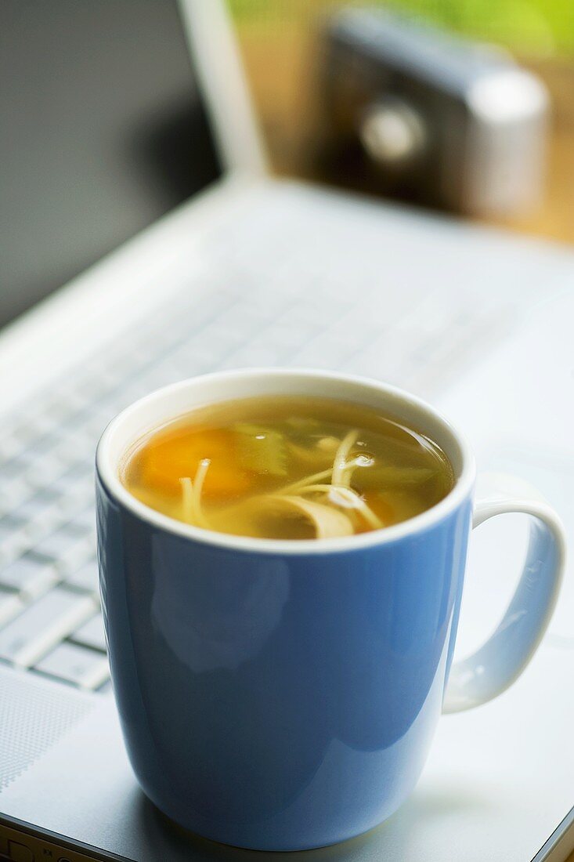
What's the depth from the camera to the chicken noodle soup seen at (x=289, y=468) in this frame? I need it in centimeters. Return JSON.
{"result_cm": 33.1}
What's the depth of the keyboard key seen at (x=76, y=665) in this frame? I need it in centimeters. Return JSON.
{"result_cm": 39.1}
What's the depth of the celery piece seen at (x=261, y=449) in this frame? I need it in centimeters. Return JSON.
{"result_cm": 33.8}
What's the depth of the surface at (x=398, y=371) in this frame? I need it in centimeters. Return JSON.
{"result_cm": 54.5}
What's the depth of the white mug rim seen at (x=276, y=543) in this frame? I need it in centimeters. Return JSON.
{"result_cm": 29.6}
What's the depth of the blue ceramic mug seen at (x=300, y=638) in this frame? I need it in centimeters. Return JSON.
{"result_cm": 30.3}
